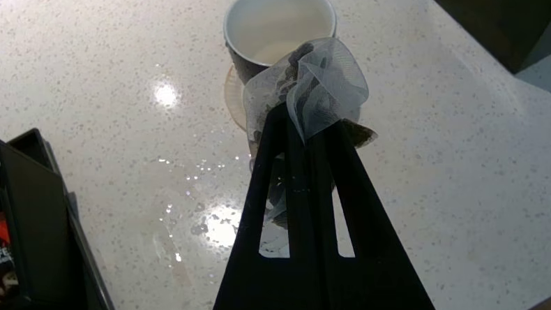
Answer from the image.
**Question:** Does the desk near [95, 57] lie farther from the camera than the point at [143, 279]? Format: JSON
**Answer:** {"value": true}

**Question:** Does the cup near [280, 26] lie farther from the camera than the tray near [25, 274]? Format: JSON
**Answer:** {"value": true}

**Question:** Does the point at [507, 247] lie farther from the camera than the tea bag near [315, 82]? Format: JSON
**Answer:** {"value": true}

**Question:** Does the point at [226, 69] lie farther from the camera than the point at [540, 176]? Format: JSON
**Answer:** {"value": true}

